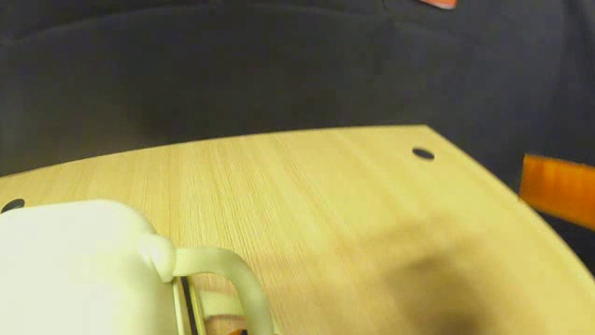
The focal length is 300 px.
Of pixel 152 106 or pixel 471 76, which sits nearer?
pixel 152 106

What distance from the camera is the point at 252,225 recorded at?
1.496 ft

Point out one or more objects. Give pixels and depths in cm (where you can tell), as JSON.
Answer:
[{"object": "wooden table", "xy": [374, 240], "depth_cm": 44.3}, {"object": "cream suitcase", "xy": [56, 324]}]

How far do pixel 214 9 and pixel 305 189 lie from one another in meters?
0.391

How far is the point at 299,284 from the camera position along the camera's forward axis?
14.41 inches

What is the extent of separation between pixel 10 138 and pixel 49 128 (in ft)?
0.366

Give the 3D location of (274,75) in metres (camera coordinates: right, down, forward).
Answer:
(-0.040, -0.203, 0.553)

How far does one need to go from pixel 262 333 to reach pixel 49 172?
717 mm

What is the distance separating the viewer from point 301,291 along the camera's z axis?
357 mm

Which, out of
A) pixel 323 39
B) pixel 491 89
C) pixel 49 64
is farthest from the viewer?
pixel 491 89

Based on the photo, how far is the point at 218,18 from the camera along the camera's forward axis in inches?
16.96

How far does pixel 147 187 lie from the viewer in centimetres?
51.8

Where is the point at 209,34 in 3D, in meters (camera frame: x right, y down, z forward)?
(-0.138, -0.262, 0.447)

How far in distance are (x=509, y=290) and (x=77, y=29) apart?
33.77 inches

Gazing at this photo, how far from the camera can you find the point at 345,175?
23.17 inches

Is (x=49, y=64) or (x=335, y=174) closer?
(x=49, y=64)

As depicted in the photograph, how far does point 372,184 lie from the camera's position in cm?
57.0

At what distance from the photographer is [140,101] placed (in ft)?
1.594
